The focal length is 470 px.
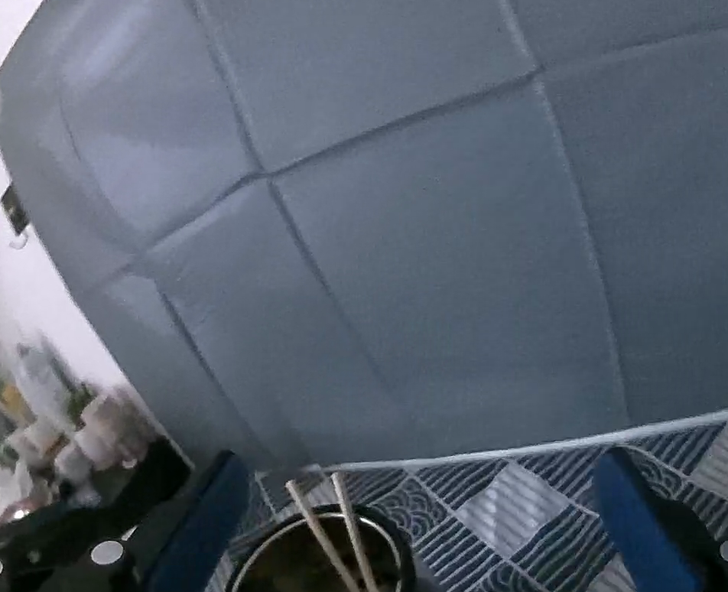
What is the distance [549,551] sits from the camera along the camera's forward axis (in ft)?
1.008

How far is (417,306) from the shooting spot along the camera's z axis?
367 millimetres

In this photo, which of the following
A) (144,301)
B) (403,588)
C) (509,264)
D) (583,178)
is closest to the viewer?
(403,588)

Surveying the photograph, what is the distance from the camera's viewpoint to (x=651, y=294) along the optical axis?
29.2 cm

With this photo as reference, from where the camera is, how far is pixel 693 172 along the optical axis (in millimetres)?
241

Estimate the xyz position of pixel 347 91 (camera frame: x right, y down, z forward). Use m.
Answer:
(-0.014, -0.140, 0.300)

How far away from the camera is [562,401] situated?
368 mm

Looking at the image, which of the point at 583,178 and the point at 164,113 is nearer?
the point at 583,178

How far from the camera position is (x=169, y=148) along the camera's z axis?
374 mm

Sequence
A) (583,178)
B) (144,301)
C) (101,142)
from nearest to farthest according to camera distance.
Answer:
(583,178), (101,142), (144,301)

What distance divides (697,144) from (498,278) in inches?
6.77

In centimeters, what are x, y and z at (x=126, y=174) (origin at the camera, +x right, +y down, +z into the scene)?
(-23.3, -11.9, 40.7)

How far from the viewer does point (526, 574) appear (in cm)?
30.1

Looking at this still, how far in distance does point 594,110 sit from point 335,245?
0.212 metres

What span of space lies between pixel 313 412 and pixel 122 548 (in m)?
0.418

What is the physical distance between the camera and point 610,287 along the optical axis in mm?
302

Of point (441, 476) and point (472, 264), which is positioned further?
point (441, 476)

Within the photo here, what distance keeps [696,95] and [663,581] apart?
0.281m

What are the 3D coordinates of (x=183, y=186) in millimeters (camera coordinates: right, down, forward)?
(-161, -98, 388)

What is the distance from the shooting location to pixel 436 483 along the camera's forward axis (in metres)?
0.432

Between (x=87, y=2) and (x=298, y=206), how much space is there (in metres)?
0.309

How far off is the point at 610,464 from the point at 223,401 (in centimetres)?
49.6
